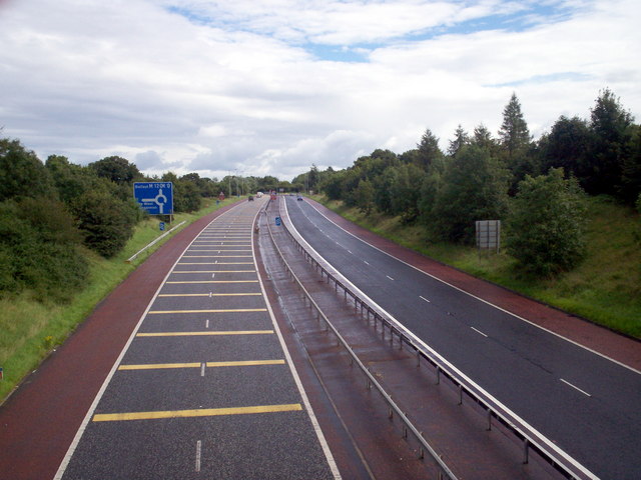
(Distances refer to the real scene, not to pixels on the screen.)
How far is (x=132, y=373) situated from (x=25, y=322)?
670 cm

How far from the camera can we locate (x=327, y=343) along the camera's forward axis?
18344 millimetres

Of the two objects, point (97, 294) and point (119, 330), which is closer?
point (119, 330)

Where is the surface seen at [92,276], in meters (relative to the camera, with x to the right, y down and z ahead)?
(-12.92, 2.07, 28.66)

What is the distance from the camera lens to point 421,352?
15.3 meters

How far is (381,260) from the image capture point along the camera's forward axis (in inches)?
1547

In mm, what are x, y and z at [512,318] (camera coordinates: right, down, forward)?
(8399, 3443, 22125)

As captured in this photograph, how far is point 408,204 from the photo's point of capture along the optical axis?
2120 inches

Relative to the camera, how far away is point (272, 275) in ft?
108

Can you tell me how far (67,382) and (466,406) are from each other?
1122cm

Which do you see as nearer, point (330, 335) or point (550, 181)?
point (330, 335)

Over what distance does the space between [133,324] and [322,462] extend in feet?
43.9

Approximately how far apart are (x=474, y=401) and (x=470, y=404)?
0.65 feet

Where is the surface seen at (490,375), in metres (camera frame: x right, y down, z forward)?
(5.07, 4.06, 15.10)

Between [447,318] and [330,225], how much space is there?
48.1 m

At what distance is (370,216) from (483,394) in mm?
58271

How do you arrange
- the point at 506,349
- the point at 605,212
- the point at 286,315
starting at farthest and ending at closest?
the point at 605,212 > the point at 286,315 > the point at 506,349

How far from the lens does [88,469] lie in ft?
32.7

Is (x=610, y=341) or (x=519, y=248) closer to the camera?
(x=610, y=341)

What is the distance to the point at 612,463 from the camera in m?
10.1

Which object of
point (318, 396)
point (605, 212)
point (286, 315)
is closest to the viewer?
point (318, 396)

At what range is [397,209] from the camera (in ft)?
180

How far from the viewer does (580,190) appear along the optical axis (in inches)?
1316
